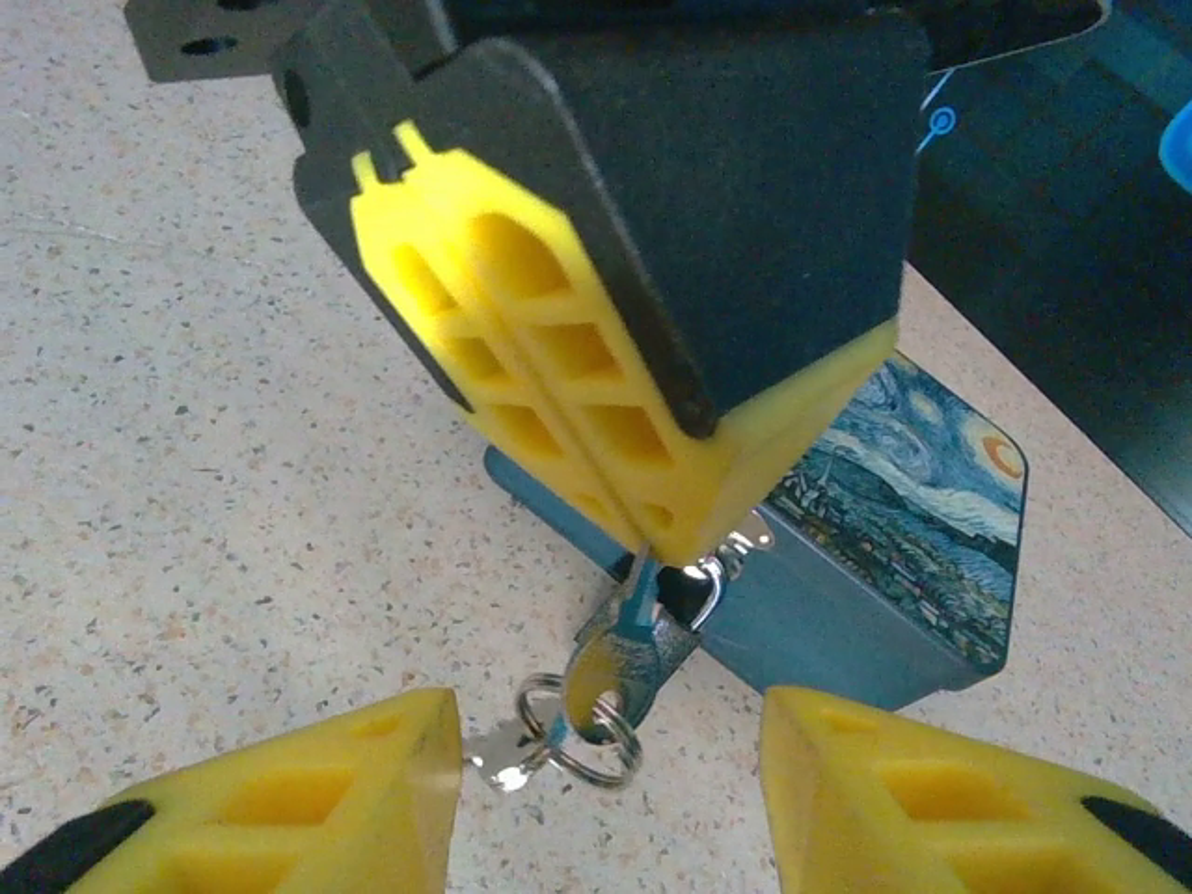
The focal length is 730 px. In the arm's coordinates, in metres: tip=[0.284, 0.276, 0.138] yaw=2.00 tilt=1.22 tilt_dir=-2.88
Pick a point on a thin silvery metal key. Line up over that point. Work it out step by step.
Thin silvery metal key: pixel (632, 624)
Going straight down, the gripper lands at: (580, 749)
Gap right in the image ≈ 0.001 m
Gap up in the image ≈ 0.012 m
Image right, in the arm's axes = (cos(yaw), sin(yaw)) = (cos(2.00), sin(2.00)) = (-0.416, 0.909)
Image up, in the arm's axes = (-sin(yaw), cos(yaw)) = (-0.909, -0.416)
Move = gap right × image right + gap up × image up = 0.001 × (-0.416, 0.909) + 0.012 × (-0.909, -0.416) = (-0.011, -0.004) m
Goal = tip + move = (0.284, 0.276) + (-0.011, -0.004) = (0.273, 0.272) m
Length of the move = √((-0.011)² + (-0.004)²) = 0.012 m
Lined up before moving (within 0.02 m)? 0.012 < 0.02, so yes
